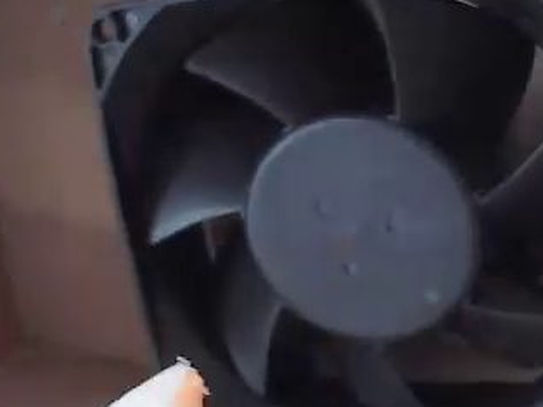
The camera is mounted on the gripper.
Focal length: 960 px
Q1. Tell me if the spot at pixel (166, 11) is farther away than the spot at pixel (92, 350). Answer yes or no.
A1. No.

Q2. Estimate the camera's range to the spot at pixel (502, 267). Answer in cm.
A2. About 17.9 cm.

Q3. The spot at pixel (40, 271) closer than the spot at pixel (151, 4)? Answer yes or no.
A3. No.

Q4. Are the camera and the spot at pixel (485, 359) separated by more than 10 cm? Answer yes or no.
A4. Yes.

Q5. how far between the spot at pixel (42, 56) and the spot at pixel (485, 359)
Answer in cm.
A5. About 12.0 cm.

